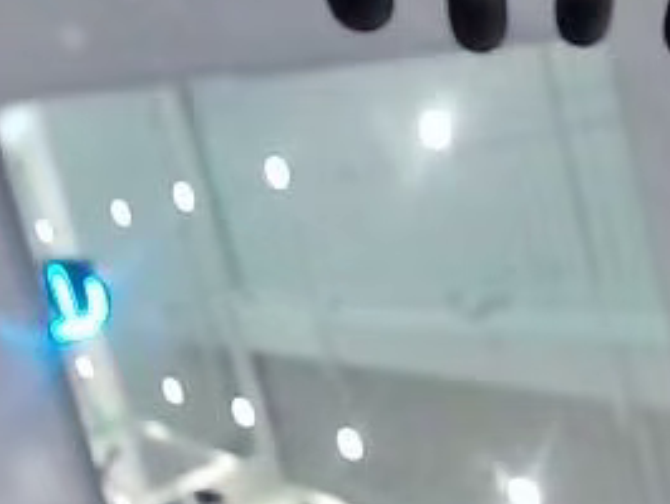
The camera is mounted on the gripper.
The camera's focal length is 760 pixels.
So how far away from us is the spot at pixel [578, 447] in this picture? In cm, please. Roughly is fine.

79 centimeters

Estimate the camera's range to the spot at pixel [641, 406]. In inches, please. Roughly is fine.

33 inches

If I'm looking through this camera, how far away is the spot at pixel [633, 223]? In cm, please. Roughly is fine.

85 centimeters

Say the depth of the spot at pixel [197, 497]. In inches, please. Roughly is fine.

23 inches

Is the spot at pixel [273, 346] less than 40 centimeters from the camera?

no

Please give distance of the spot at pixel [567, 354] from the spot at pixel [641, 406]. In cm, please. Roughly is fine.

13 centimeters

